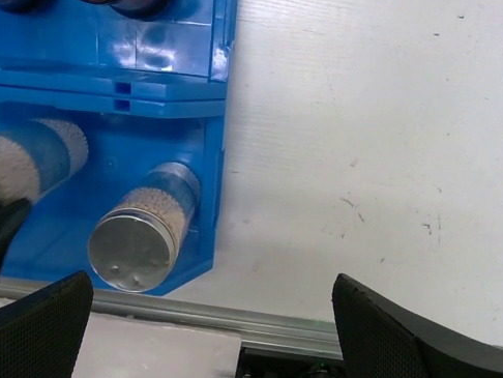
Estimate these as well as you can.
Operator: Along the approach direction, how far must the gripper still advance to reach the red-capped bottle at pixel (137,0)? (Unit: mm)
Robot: 217
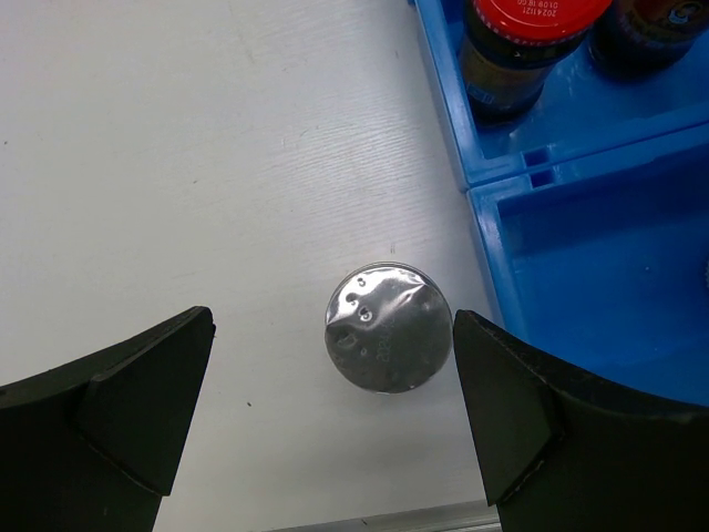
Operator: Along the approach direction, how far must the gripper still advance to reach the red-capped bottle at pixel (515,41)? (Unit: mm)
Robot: 126
